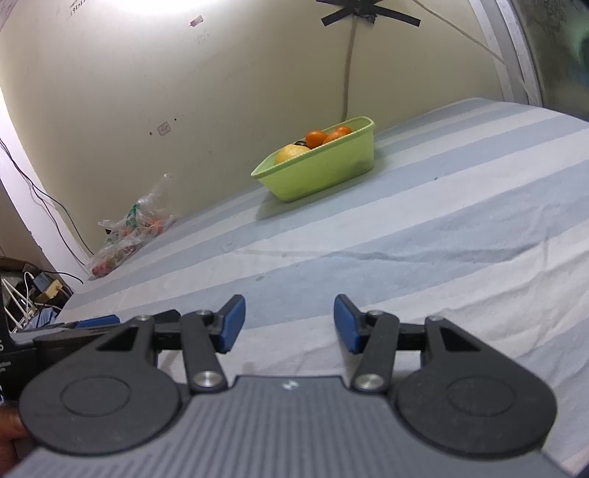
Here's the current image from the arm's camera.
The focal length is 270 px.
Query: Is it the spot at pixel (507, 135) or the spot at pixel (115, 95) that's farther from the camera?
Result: the spot at pixel (115, 95)
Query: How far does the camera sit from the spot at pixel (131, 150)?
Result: approximately 59.6 cm
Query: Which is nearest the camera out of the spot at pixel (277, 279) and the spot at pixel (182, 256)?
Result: the spot at pixel (277, 279)
